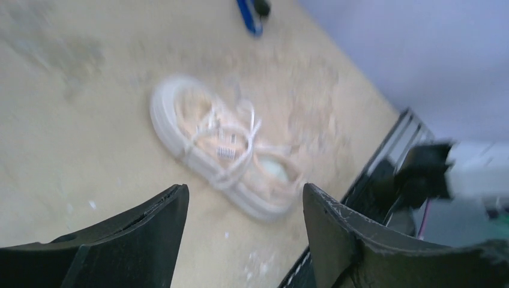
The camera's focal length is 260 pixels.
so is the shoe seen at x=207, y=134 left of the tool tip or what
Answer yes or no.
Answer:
Yes.
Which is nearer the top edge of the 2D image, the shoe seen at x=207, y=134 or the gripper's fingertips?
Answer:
The shoe seen at x=207, y=134.
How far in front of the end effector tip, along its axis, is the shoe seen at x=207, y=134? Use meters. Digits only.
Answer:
0.152
